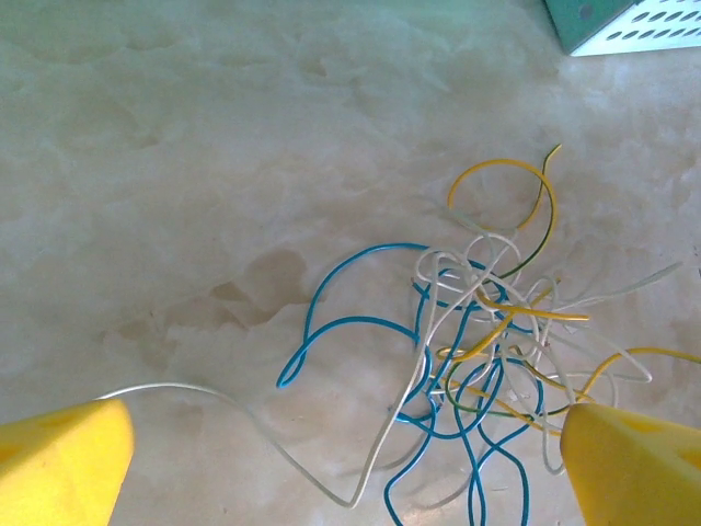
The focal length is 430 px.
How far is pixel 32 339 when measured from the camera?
148 mm

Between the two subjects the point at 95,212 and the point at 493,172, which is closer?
the point at 95,212

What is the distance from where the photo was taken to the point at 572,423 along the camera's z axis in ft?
0.30

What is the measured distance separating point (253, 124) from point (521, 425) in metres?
0.19

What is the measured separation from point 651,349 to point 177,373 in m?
0.25

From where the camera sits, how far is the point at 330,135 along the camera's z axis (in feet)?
0.66

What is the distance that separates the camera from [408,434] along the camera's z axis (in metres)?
0.18

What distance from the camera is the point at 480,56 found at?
0.803 ft

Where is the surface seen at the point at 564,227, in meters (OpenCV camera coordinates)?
(0.123, -0.022, 0.238)

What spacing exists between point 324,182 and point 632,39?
22.4 cm

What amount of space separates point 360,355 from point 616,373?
14.6 centimetres

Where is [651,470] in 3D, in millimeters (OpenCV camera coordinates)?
(50, 33, 69)

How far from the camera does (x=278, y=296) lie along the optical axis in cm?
17.9

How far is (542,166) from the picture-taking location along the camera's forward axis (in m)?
0.24

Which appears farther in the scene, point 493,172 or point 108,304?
point 493,172

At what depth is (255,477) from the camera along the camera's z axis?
16.2cm

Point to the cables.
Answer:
(483,329)

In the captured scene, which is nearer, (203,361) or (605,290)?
(203,361)
